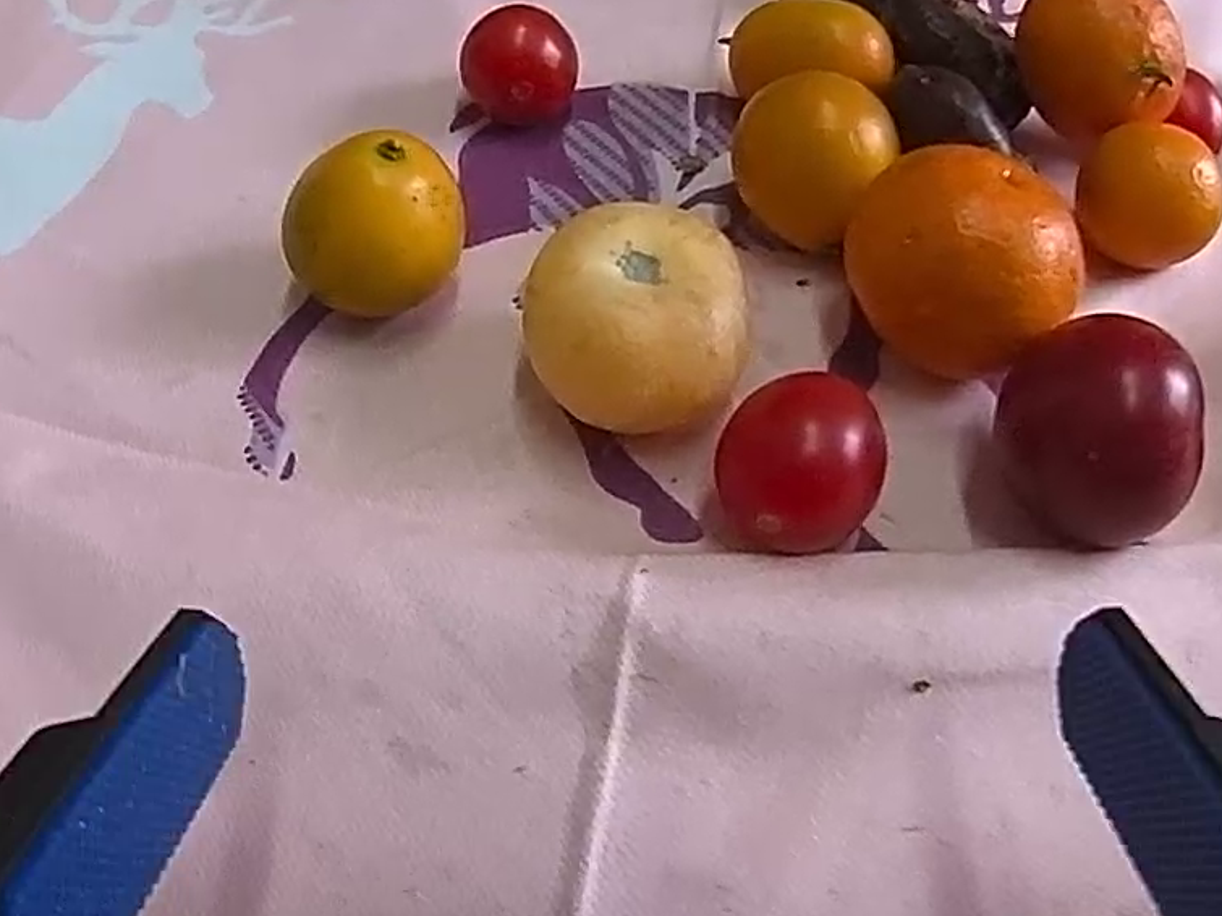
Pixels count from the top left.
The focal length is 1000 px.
**With the gripper camera view in mind, would the tomato near (801, 462) be wider than 10 millimeters? Answer yes or no.**
yes

**In the image, is the tomato near (801, 462) down or up with respect to the oranges near (963, 259)?**
down

